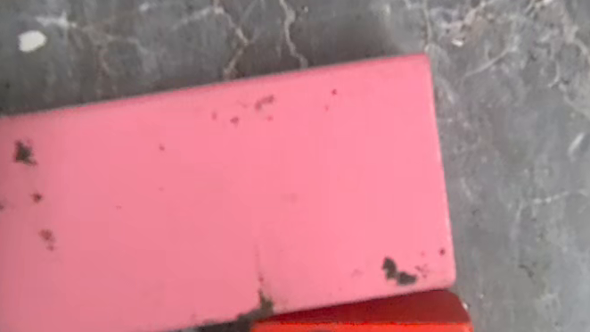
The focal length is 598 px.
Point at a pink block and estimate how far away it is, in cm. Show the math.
Pixel: (203, 203)
Edge pixels: (189, 89), (225, 321)
Size in the image = sqrt((225 - 189)^2 + (321 - 89)^2) = 235 px
Real size ≈ 2.7 cm
Depth = focal length * real size / size in the image = 598 * 2.7 / 235 = 6.9 cm
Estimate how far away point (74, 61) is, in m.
0.083
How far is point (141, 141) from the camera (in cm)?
7.1
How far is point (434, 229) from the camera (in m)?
0.073
